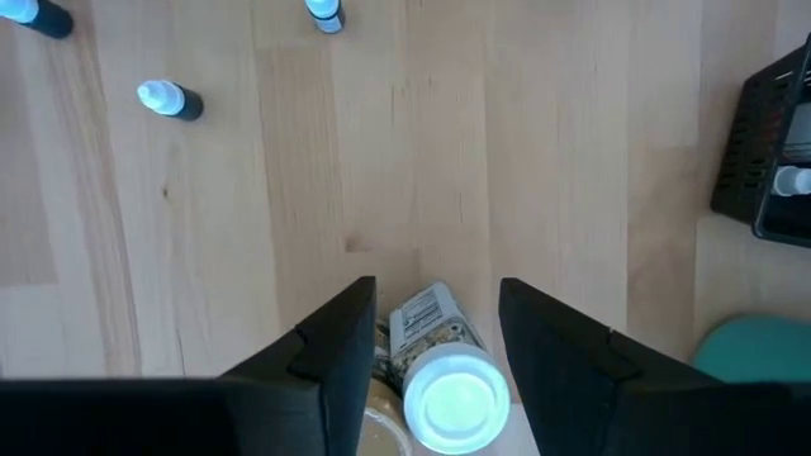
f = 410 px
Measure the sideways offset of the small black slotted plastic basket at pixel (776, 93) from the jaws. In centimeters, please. 19.9 centimetres to the right
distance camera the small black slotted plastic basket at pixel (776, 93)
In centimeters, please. 23.1 centimetres
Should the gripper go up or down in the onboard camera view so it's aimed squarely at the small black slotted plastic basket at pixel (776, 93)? up
